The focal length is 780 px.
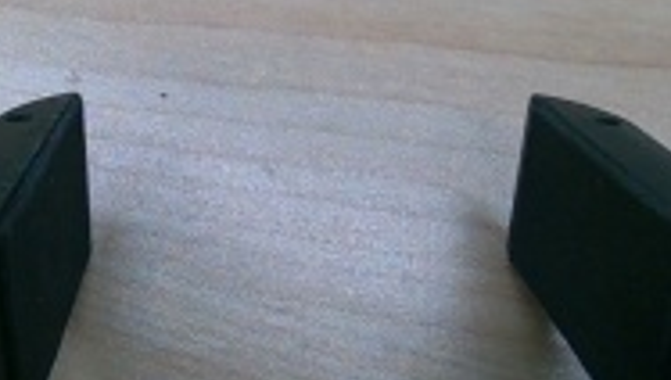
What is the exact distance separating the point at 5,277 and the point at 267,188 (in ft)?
0.169

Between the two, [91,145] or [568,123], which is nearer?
[568,123]

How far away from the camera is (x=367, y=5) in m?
0.128

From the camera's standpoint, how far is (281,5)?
126mm

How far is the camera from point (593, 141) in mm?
84

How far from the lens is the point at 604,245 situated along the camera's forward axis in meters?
0.080

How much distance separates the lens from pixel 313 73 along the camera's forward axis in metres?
0.121

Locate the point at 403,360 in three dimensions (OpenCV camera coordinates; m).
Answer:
(0.008, 0.022, 0.104)

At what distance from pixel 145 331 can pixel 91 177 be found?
2.4cm

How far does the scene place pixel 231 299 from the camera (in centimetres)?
10.5

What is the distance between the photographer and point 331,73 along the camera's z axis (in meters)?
0.121

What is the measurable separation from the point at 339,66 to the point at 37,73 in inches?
1.85

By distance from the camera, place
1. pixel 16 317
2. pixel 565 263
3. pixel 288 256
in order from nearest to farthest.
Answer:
pixel 16 317
pixel 565 263
pixel 288 256

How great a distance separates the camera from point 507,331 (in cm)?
10.8

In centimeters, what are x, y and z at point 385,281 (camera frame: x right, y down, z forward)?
(0.6, 1.2, 10.8)

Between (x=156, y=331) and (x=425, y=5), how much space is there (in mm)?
68

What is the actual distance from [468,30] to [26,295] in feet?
0.277

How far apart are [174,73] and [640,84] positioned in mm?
73

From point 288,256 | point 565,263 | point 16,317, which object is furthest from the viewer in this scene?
point 288,256

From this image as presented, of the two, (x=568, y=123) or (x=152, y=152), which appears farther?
(x=152, y=152)

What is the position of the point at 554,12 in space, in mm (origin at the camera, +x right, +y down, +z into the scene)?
(36, -29, 131)

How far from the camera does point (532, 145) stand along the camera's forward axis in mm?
93
